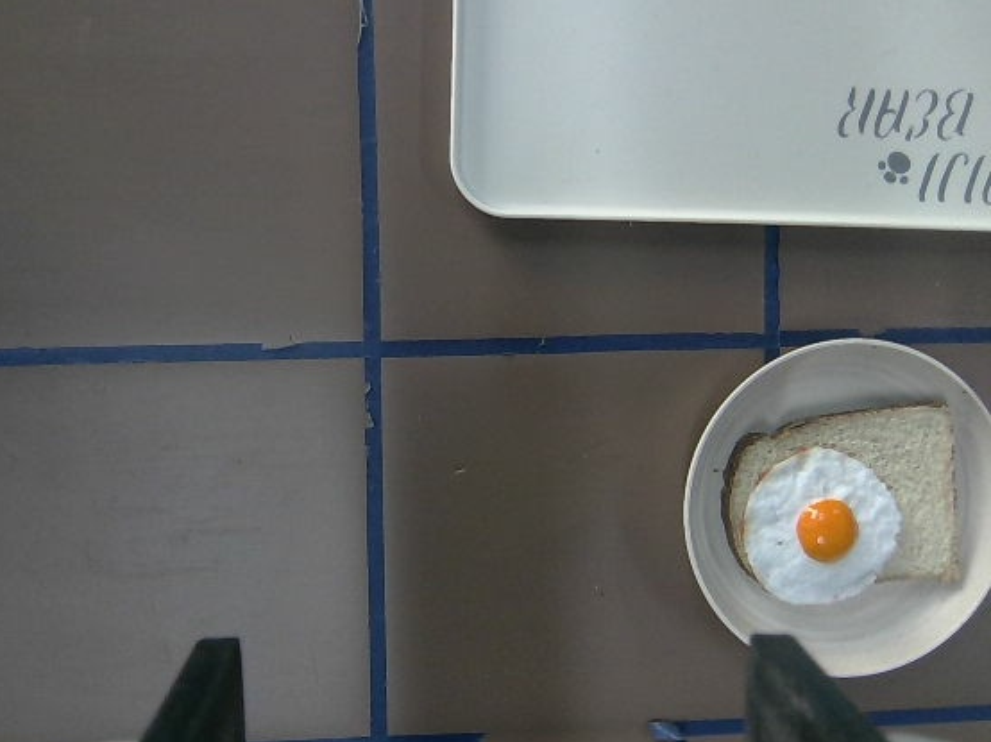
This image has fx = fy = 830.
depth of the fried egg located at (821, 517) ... 47.1 centimeters
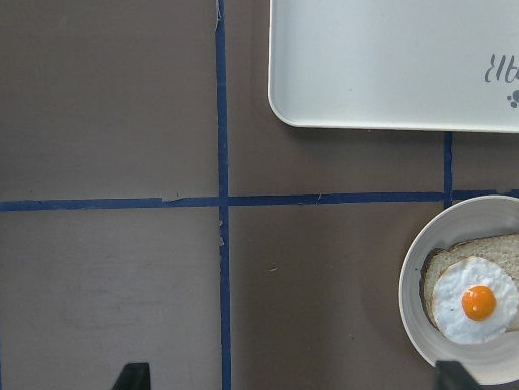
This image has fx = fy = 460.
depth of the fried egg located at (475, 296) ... 47.1 centimeters
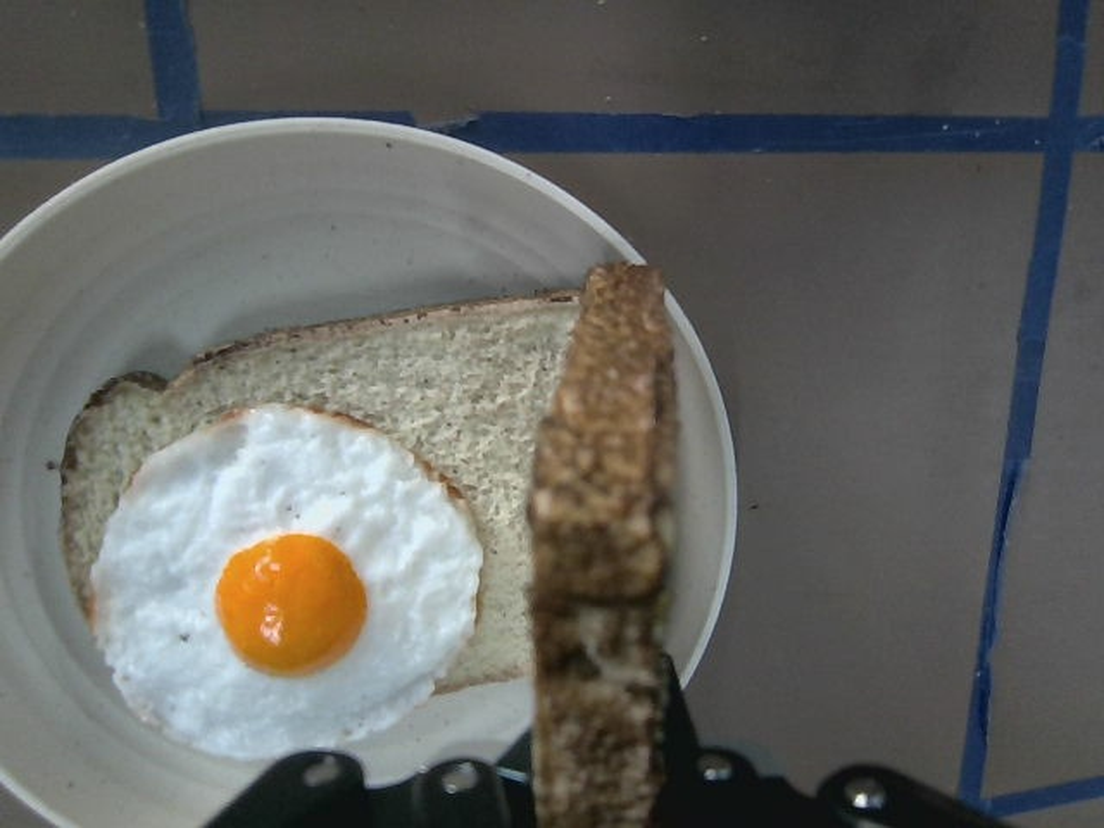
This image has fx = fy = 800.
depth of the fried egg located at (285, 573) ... 18.6 centimeters
